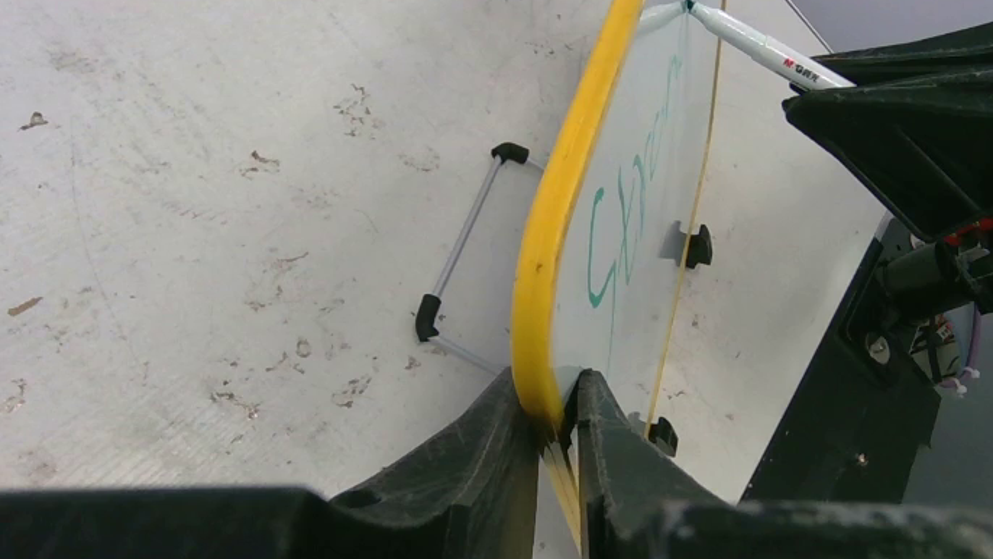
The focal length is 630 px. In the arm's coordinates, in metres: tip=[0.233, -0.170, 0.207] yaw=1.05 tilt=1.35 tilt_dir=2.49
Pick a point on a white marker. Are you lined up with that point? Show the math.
White marker: pixel (760, 45)
Spot straight below the gripper: (366, 491)
Offset right in the image ≈ 0.076 m
Offset up in the image ≈ 0.139 m
Image right, in the arm's axes = (cos(yaw), sin(yaw)) = (cos(1.05), sin(1.05)) = (0.498, 0.867)
Image up, in the arm's axes = (-sin(yaw), cos(yaw)) = (-0.867, 0.498)
Move = offset right · image right + offset up · image up = 0.076 · (0.498, 0.867) + 0.139 · (-0.867, 0.498) = (-0.083, 0.135) m
Goal = tip + move = (0.233, -0.170) + (-0.083, 0.135) = (0.150, -0.035) m
Distance to move = √((-0.083)² + 0.135²) = 0.158 m
Lined up (within 0.02 m)? 0.158 ≥ 0.02, so no
